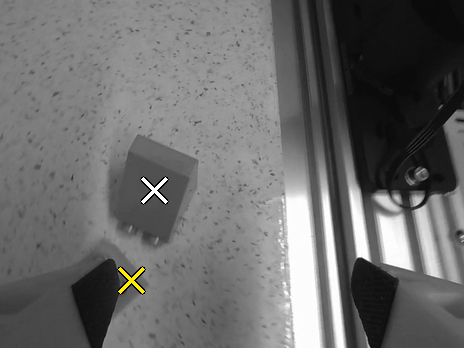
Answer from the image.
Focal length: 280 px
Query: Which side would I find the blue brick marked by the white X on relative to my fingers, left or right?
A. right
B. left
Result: B. left
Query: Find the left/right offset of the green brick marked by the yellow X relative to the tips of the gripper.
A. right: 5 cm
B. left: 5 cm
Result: B. left: 5 cm
